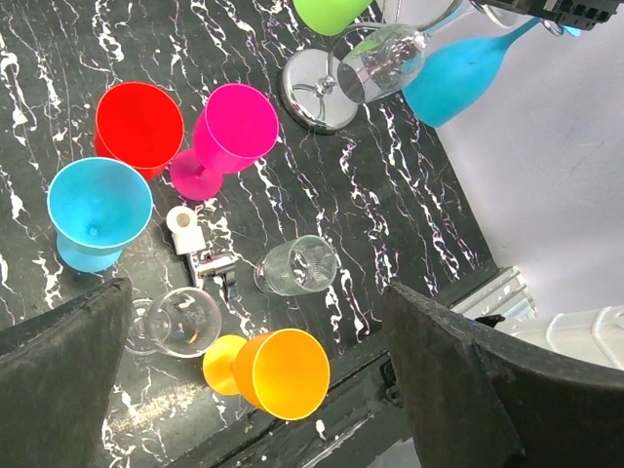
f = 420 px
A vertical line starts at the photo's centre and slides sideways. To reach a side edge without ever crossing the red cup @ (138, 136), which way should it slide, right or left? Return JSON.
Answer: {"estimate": "right"}
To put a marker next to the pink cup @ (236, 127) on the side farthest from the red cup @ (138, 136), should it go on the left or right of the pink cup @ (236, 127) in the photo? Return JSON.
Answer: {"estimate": "right"}
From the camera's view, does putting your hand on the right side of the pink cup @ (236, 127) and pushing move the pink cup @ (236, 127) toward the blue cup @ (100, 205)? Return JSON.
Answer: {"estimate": "yes"}
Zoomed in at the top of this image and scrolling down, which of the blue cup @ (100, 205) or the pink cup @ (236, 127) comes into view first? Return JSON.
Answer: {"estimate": "the pink cup"}
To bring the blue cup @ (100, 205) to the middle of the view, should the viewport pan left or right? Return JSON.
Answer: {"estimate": "left"}
